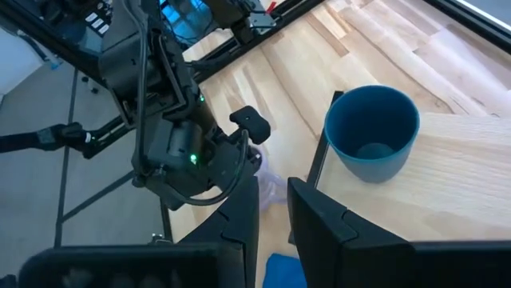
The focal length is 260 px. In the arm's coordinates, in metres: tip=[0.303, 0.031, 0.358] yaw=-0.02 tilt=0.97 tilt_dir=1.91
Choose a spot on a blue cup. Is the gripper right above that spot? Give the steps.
Blue cup: at (371, 121)
Spot straight below the gripper: (369, 264)
Error right in the image ≈ 0.046 m
Error up in the image ≈ 0.125 m
Image right, in the arm's axes = (cos(yaw), sin(yaw)) = (cos(-0.02), sin(-0.02)) = (1.000, -0.020)
Image up, in the arm's axes = (-sin(yaw), cos(yaw)) = (0.020, 1.000)
Move = error right × image right + error up × image up = 0.046 × (1.000, -0.020) + 0.125 × (0.020, 1.000) = (0.049, 0.124) m
New position = tip + move = (0.303, 0.031) + (0.049, 0.124) = (0.352, 0.155) m
Length of the move = √(0.049² + 0.124²) = 0.133 m
Lined up (within 0.02 m)? 0.133 ≥ 0.02, so no
